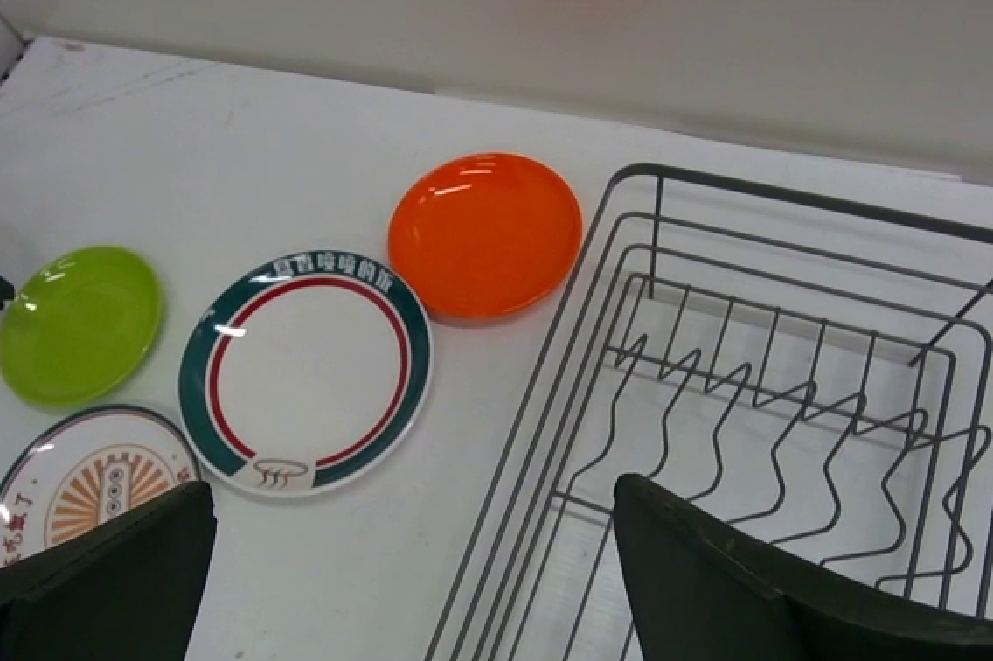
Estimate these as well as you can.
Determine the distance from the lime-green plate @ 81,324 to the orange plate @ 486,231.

353 millimetres.

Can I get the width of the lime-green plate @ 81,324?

151 millimetres.

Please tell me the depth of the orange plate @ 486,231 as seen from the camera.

545 millimetres.

